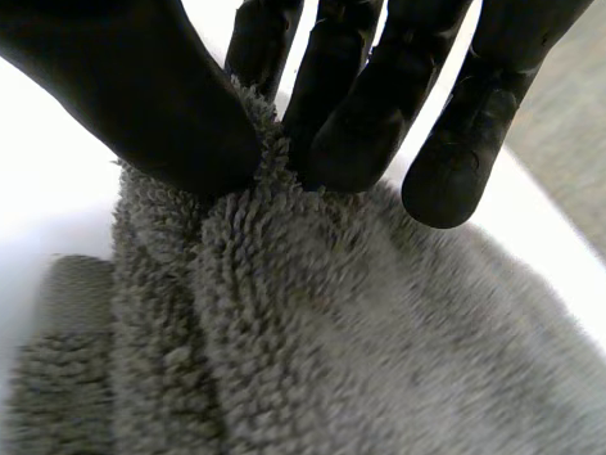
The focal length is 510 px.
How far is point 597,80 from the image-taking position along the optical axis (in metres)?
0.707

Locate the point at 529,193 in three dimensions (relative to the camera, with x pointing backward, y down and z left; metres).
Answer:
(-0.654, -0.043, -0.288)

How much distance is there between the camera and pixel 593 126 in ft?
2.277

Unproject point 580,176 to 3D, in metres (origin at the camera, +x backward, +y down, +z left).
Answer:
(-0.691, -0.068, -0.373)

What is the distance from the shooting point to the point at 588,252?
623mm

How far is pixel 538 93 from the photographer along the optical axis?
30.41 inches

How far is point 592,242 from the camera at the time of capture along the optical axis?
657mm

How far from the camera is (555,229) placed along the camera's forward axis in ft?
1.964

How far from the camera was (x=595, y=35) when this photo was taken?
72.5 centimetres

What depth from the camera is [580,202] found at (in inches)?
26.87

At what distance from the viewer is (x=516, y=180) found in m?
0.661
